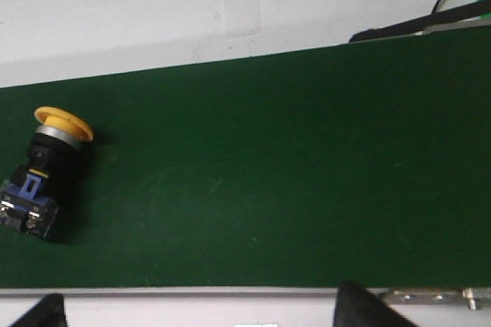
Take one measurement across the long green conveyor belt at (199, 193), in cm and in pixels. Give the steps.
Actual span ~ 14.2 cm
Edge pixels: (199, 65), (199, 284)
Span in pixels = 284 - 65 = 219 px
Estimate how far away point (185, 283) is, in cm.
25.8
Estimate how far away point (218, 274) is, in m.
0.255
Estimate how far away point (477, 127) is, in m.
0.247
